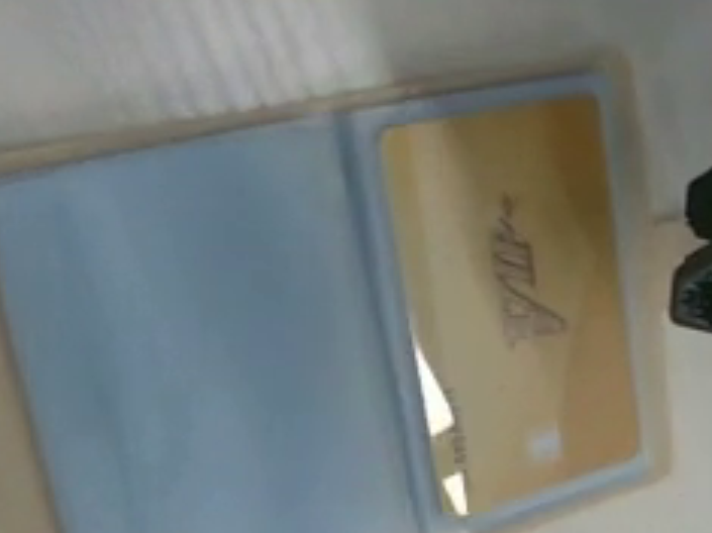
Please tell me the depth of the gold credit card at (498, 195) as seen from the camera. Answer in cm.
25.7cm
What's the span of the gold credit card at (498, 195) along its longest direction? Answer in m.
0.087m
